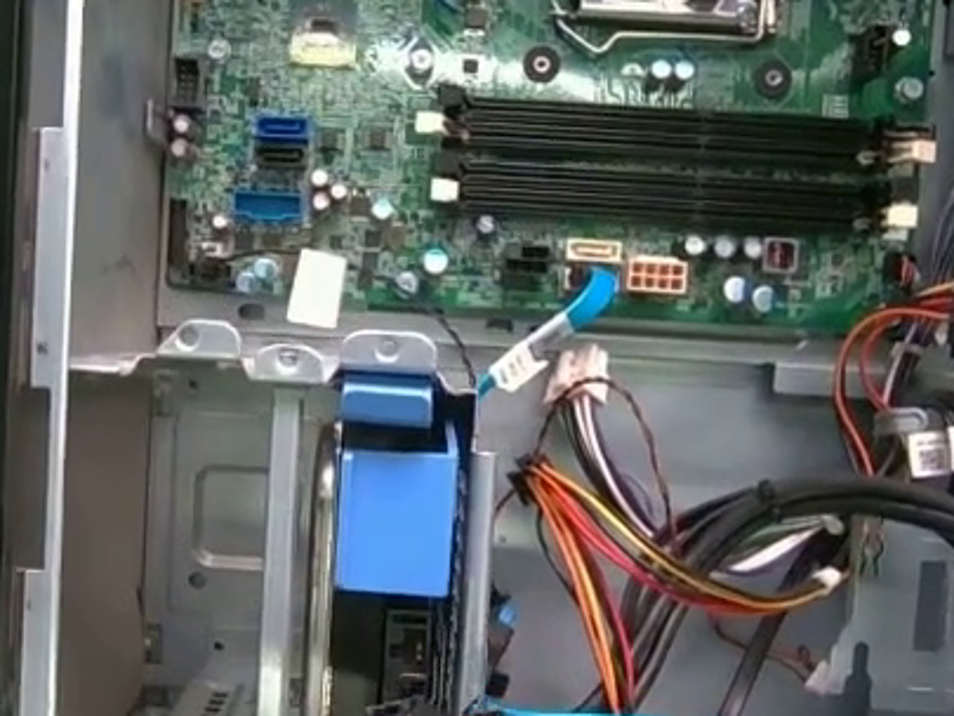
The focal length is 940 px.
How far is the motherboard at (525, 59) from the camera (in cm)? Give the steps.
Real span ≈ 24.9 cm
Edges: (176, 43), (931, 78)
Span in the image = √((931 − 176)² + (78 − 43)²) = 756 px
Distance from the camera = focal length × real span ÷ span in the image = 940 × 24.9 ÷ 756 = 31.0 cm
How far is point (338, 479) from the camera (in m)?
0.18
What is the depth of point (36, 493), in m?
0.16
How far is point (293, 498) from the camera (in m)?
0.18
